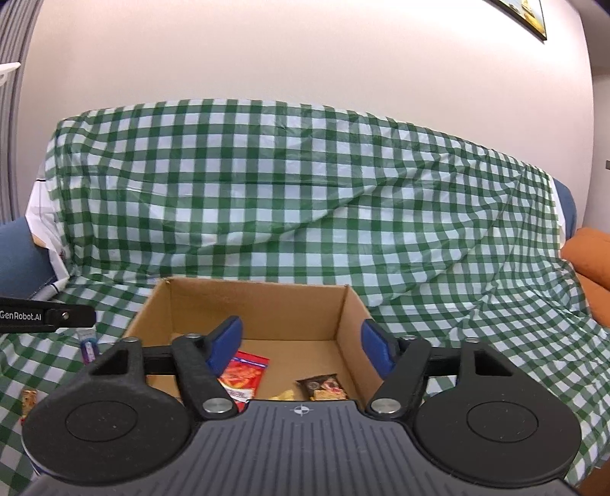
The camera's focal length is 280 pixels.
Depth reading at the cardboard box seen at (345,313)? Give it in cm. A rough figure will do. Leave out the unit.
43

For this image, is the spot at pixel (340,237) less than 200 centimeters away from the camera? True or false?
True

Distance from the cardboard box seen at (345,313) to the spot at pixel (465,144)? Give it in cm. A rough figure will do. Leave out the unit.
68

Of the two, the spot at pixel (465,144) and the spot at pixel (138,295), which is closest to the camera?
spot at pixel (138,295)

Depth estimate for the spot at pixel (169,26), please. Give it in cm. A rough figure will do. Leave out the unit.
58

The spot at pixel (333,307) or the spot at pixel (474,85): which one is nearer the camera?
spot at pixel (333,307)

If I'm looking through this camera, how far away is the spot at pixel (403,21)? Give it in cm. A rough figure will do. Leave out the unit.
68

